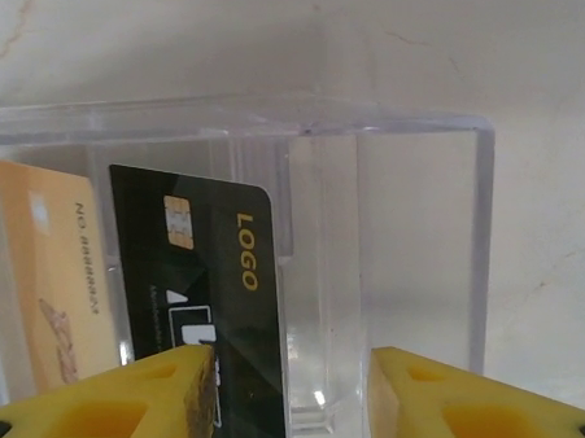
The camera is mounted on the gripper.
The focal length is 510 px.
[request] If the tan card near 48,266 tows the black card near 217,280 behind it, which way is the pair heading in the image, left or right? Answer in JSON.
[reply] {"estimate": "left"}
[request] If a caption for this image read 'the tan card near 48,266 is on the right, the black card near 217,280 is on the left', would the caption contain an error? Answer in JSON.
[reply] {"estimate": "yes"}
